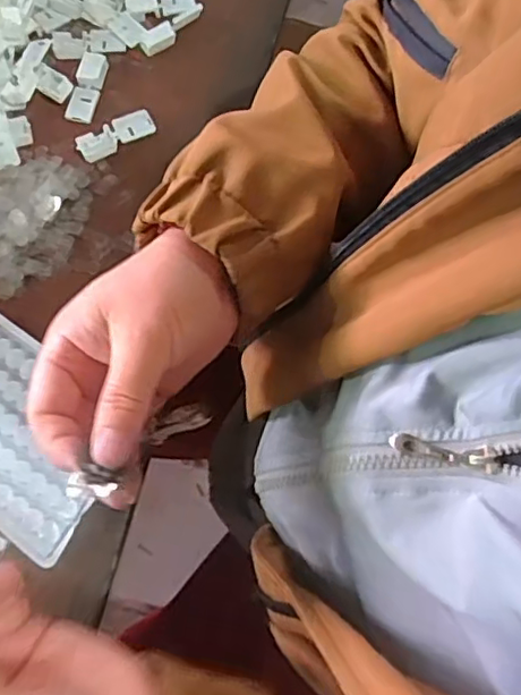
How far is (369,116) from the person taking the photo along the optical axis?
13.60 inches

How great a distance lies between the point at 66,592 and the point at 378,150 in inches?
11.73

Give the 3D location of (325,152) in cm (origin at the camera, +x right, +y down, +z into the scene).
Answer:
(3.3, -10.0, 32.3)

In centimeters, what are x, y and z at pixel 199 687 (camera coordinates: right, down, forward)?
(-2.6, 13.9, 31.5)

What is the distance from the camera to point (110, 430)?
280 millimetres

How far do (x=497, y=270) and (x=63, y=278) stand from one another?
29.4cm

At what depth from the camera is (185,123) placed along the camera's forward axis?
47.3 cm

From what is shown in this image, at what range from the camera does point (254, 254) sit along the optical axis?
1.016ft

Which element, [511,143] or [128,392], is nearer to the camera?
[511,143]

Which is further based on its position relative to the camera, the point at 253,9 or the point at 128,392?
the point at 253,9

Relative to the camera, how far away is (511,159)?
22.3 centimetres

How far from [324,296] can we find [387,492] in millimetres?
98

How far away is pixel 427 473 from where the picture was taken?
29.0cm

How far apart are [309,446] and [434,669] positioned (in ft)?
0.39

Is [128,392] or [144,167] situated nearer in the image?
[128,392]

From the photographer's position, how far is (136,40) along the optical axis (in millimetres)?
466

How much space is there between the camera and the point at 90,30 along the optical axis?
1.548 feet

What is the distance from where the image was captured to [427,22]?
30.1 cm

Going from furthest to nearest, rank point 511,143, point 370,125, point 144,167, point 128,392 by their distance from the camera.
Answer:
point 144,167 > point 370,125 > point 128,392 > point 511,143

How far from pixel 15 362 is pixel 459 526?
0.28m

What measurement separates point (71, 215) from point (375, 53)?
23.0 centimetres

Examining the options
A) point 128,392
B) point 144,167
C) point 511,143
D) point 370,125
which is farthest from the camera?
point 144,167

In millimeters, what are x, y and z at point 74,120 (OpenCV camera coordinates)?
(-139, -169, 464)
